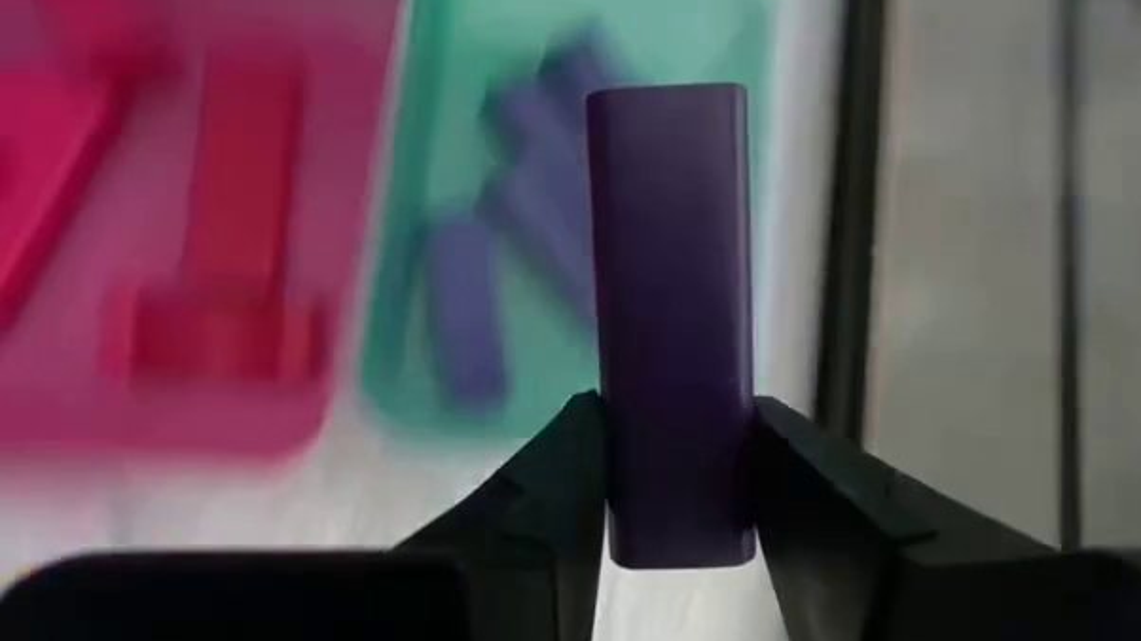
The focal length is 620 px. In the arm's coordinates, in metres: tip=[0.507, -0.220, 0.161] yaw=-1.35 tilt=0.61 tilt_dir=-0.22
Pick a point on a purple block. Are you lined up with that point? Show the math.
Purple block: pixel (668, 325)
Going straight down, the gripper lands at: (661, 428)
Gap right in the image ≈ -0.007 m
Gap up in the image ≈ 0.015 m
Image right, in the arm's axes = (cos(yaw), sin(yaw)) = (cos(-1.35), sin(-1.35)) = (0.219, -0.976)
Image up, in the arm's axes = (-sin(yaw), cos(yaw)) = (0.976, 0.219)
Move = gap right × image right + gap up × image up = -0.007 × (0.219, -0.976) + 0.015 × (0.976, 0.219) = (0.013, 0.010) m
Goal = tip + move = (0.507, -0.220) + (0.013, 0.010) = (0.520, -0.210) m
Distance to move = √(0.013² + 0.010²) = 0.016 m
Lined up (within 0.02 m)? 0.016 < 0.02, so yes
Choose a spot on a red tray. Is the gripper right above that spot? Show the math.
Red tray: pixel (190, 209)
Going straight down, the gripper lands at: (661, 428)
Gap right in the image ≈ -0.128 m
Gap up in the image ≈ 0.081 m
Image right, in the arm's axes = (cos(yaw), sin(yaw)) = (cos(-1.35), sin(-1.35)) = (0.219, -0.976)
Image up, in the arm's axes = (-sin(yaw), cos(yaw)) = (0.976, 0.219)
Move = gap right × image right + gap up × image up = -0.128 × (0.219, -0.976) + 0.081 × (0.976, 0.219) = (0.051, 0.143) m
Goal = tip + move = (0.507, -0.220) + (0.051, 0.143) = (0.558, -0.077) m
Distance to move = √(0.051² + 0.143²) = 0.152 m
Lined up (within 0.02 m)? 0.152 ≥ 0.02, so no
